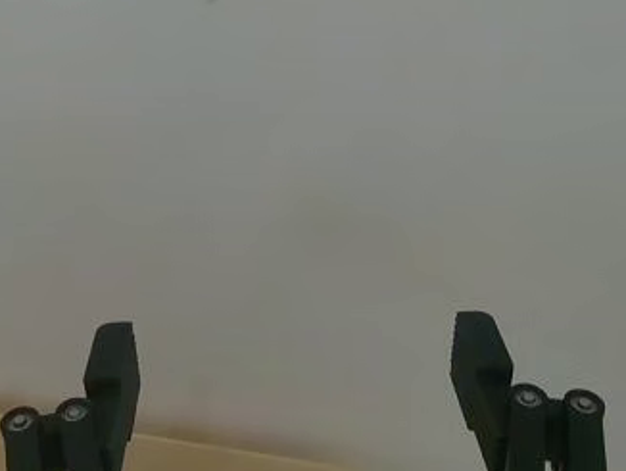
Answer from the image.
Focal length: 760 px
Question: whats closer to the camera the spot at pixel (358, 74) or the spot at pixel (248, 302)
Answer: The spot at pixel (358, 74)

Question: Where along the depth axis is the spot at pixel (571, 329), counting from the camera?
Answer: 30.6 centimetres

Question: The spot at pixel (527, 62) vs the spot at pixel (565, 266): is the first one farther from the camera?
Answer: No

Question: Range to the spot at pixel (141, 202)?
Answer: 26.6 centimetres

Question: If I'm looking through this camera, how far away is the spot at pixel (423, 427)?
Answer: 33.5 centimetres

